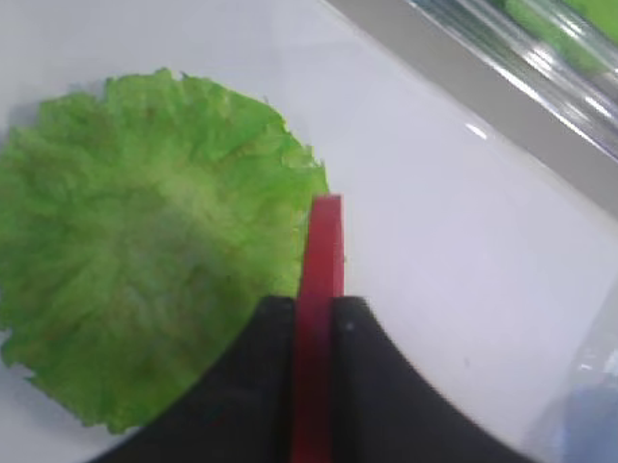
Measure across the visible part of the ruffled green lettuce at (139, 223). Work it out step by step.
Real span ≈ 11.3 cm
Edge pixels: (3, 345), (270, 107)
Span in the image = √((270 - 3)² + (345 - 107)²) = 358 px
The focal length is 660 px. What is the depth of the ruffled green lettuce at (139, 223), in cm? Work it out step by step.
Depth = focal length · real span / span in the image = 660 · 11.3 / 358 = 20.8 cm
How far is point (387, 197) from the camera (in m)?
0.263
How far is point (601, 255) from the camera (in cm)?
28.6
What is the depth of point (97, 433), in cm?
23.0
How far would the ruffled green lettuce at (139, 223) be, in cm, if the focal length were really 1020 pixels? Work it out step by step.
Depth = focal length · real span / span in the image = 1020 · 11.3 / 358 = 32.2 cm
